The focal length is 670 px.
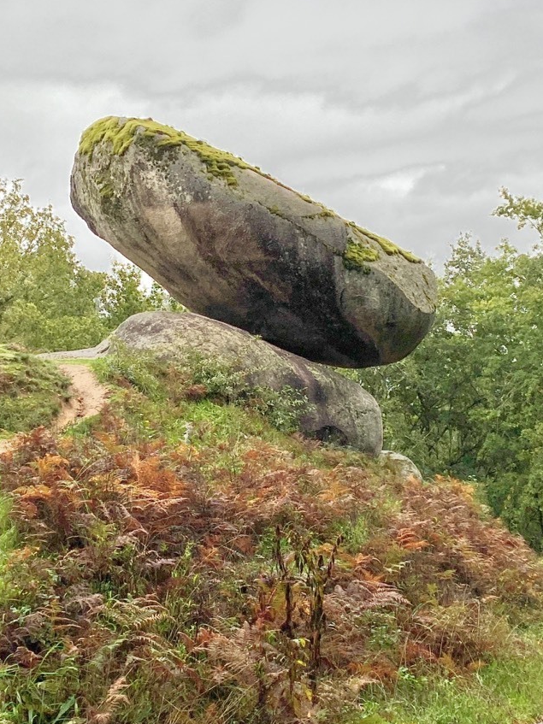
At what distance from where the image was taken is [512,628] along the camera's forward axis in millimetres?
7322

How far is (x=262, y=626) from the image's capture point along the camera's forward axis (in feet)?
16.2

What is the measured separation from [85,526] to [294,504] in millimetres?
2697

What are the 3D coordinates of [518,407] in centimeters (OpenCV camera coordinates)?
(948, 174, 2573)

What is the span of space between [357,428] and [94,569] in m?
11.0

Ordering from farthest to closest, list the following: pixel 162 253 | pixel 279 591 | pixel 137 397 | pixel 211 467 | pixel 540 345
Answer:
pixel 540 345 → pixel 162 253 → pixel 137 397 → pixel 211 467 → pixel 279 591

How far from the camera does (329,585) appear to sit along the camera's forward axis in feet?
20.0

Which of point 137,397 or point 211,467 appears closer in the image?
point 211,467

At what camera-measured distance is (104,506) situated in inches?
226

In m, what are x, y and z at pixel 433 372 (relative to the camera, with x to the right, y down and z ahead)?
(6.76, 0.43, 27.88)

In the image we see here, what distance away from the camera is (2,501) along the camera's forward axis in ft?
21.0

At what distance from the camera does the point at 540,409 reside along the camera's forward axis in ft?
80.4

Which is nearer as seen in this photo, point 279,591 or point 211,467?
point 279,591

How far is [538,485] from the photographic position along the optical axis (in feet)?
77.4

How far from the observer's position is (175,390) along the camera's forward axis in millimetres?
12325

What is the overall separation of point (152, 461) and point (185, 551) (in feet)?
4.92

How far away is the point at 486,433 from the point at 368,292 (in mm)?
15543

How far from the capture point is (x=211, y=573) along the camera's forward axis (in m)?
5.64

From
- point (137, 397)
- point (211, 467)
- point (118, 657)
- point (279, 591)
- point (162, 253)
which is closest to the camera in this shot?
point (118, 657)

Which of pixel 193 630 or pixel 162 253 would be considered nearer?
pixel 193 630

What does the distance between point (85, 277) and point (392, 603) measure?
30274 mm

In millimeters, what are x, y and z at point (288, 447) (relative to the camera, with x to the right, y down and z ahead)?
(313, 1564, 12266)

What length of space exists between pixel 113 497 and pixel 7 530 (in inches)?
37.4
